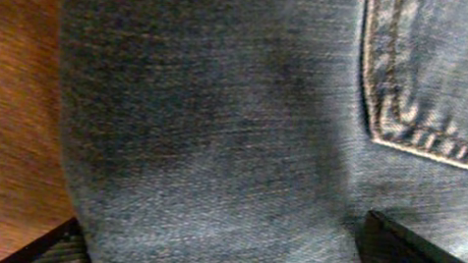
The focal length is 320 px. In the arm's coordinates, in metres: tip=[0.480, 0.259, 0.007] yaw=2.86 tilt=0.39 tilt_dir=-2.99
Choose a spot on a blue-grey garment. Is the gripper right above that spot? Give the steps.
Blue-grey garment: pixel (302, 77)
Spot straight below the gripper: (227, 229)
Gap right in the image ≈ 0.018 m
Gap up in the image ≈ 0.047 m
Image right, in the arm's axes = (cos(yaw), sin(yaw)) = (cos(2.86), sin(2.86)) = (-0.961, 0.278)
Image up, in the arm's axes = (-sin(yaw), cos(yaw)) = (-0.278, -0.961)
Move = gap right × image right + gap up × image up = 0.018 × (-0.961, 0.278) + 0.047 × (-0.278, -0.961) = (-0.030, -0.040) m
Goal = tip + move = (0.480, 0.259) + (-0.030, -0.040) = (0.450, 0.219) m
Length of the move = √((-0.030)² + (-0.040)²) = 0.050 m
Lined up (within 0.02 m)? 0.050 ≥ 0.02, so no
